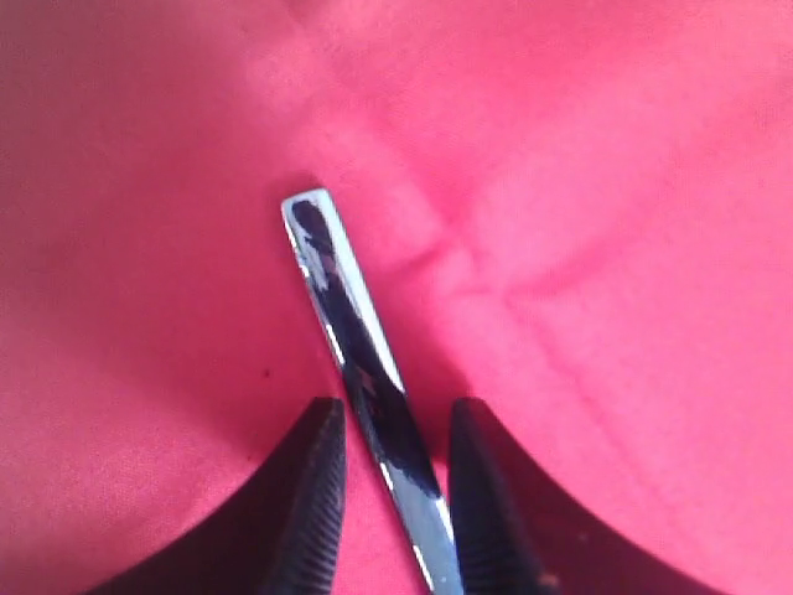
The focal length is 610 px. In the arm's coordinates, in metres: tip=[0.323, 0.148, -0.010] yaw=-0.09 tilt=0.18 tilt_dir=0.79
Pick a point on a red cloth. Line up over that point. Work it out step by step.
Red cloth: at (558, 176)
Where the gripper would land: (402, 444)
Offset right in the picture: about 0.029 m
Offset up in the picture: about 0.052 m
Picture right, in the arm's axes = (cos(yaw), sin(yaw)) = (cos(-0.09), sin(-0.09)) = (0.996, -0.090)
Picture up, in the arm's axes = (-sin(yaw), cos(yaw)) = (0.090, 0.996)
Move = offset right * picture right + offset up * picture up = 0.029 * (0.996, -0.090) + 0.052 * (0.090, 0.996) = (0.034, 0.049) m
New position = tip + move = (0.323, 0.148) + (0.034, 0.049) = (0.357, 0.197) m
Length of the move = sqrt(0.034^2 + 0.049^2) = 0.060 m
Lined up already (within 0.02 m)? 0.060 >= 0.02, so no
